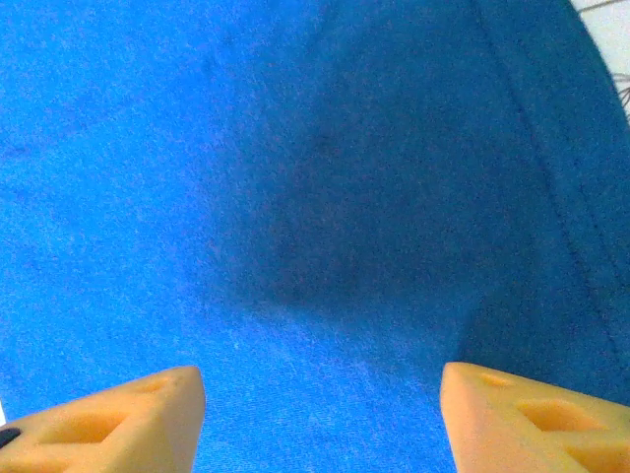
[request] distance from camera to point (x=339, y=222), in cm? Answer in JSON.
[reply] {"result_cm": 11.1}
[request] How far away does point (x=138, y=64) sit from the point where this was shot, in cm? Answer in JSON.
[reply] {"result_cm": 13.2}
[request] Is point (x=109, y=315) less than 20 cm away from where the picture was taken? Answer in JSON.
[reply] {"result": true}
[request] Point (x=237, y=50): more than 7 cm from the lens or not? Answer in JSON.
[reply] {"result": true}
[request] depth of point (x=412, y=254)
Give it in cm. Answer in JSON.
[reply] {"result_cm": 10.5}
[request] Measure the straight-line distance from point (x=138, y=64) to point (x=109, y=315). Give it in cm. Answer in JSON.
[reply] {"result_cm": 8.9}
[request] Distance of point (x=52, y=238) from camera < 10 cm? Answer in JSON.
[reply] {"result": false}
